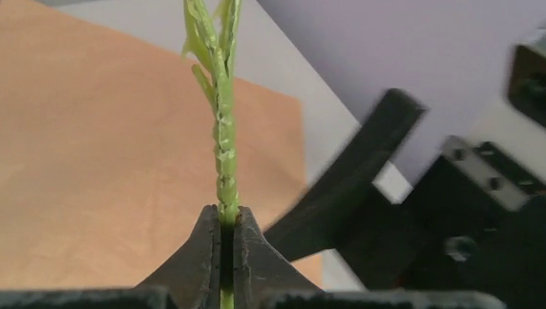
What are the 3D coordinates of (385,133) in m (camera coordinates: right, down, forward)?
(0.053, -0.010, 0.204)

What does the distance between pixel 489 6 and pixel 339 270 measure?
51.7 cm

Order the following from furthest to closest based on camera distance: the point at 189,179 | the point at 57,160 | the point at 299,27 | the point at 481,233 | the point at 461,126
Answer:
the point at 299,27 > the point at 461,126 > the point at 189,179 > the point at 57,160 > the point at 481,233

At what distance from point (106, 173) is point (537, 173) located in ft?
1.574

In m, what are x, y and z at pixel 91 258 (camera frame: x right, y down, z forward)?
(-0.214, 0.123, 0.461)

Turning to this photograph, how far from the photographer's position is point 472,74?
799 millimetres

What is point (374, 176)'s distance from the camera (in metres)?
0.215

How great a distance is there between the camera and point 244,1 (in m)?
0.922

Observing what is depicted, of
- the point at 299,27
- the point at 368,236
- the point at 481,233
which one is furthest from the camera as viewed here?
the point at 299,27

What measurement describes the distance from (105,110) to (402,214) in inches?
19.10

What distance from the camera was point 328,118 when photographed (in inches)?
33.72

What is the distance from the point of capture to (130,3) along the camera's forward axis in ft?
2.372

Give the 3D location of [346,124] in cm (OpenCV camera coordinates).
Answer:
(15.2, -6.2, 88.1)

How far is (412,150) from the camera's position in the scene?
91.7 centimetres

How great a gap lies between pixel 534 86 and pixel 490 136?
33 millimetres

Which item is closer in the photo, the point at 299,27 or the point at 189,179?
the point at 189,179

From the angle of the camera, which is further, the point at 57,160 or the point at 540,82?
the point at 57,160

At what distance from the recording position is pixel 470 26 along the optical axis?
0.769m

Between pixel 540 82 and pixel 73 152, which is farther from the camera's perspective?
pixel 73 152

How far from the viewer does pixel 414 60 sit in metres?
0.848

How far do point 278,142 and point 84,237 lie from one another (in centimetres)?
37.4

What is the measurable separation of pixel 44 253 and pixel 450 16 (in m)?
0.763

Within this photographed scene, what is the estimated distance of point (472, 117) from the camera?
2.707ft
